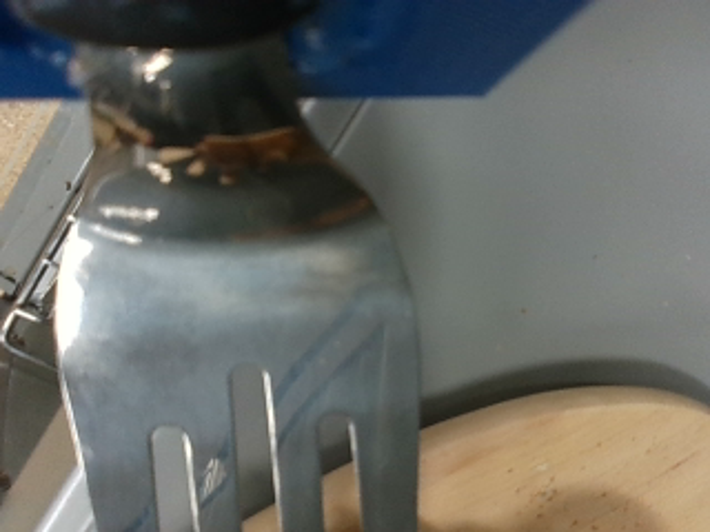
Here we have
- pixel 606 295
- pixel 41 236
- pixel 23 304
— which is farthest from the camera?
pixel 41 236

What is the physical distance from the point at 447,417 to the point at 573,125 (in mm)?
71

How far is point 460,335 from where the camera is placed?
6.03 inches

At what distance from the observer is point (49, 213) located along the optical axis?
288 millimetres

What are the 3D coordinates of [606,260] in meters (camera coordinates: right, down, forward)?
(0.055, -0.001, 0.156)

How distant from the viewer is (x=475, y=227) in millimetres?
146

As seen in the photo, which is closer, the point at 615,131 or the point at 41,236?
the point at 615,131

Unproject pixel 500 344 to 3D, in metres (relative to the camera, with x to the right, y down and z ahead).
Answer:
(0.031, 0.019, 0.156)

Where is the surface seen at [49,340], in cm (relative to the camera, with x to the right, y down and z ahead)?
(-11.6, 2.8, 25.1)

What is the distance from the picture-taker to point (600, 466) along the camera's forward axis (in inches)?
5.91

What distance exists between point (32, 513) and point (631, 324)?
144mm

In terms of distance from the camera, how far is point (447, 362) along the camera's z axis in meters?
0.154

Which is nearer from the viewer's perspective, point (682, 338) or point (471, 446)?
point (471, 446)

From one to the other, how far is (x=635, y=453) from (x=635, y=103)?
0.077 meters

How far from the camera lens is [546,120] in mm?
143

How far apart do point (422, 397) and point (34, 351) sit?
0.534ft

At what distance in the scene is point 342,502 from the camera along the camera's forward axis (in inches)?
5.41

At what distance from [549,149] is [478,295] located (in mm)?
35

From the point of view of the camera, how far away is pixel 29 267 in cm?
29.0

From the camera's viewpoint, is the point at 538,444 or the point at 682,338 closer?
the point at 538,444

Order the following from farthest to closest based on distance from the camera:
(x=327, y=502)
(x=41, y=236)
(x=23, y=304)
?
(x=41, y=236), (x=23, y=304), (x=327, y=502)

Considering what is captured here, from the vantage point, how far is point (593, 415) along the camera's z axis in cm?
14.6
